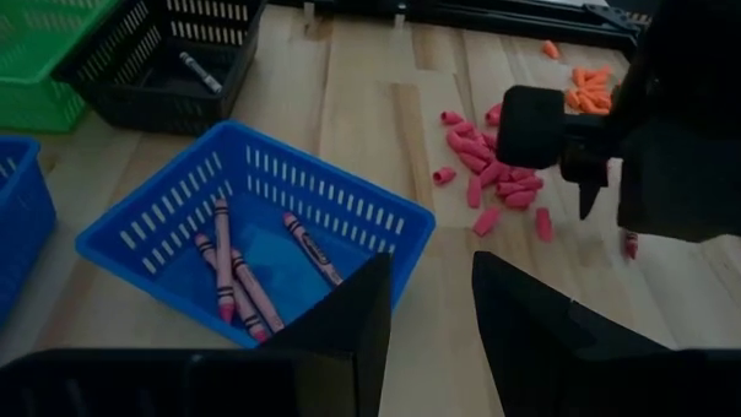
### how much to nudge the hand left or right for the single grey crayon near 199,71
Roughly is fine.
Left: 19 cm

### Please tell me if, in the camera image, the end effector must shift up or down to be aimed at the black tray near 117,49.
Up

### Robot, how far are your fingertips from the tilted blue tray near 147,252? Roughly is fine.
Approximately 19 cm

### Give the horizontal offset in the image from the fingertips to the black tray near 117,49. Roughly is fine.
Left: 24 cm

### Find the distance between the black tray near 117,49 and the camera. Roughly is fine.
Approximately 32 cm

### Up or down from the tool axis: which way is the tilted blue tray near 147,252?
Down

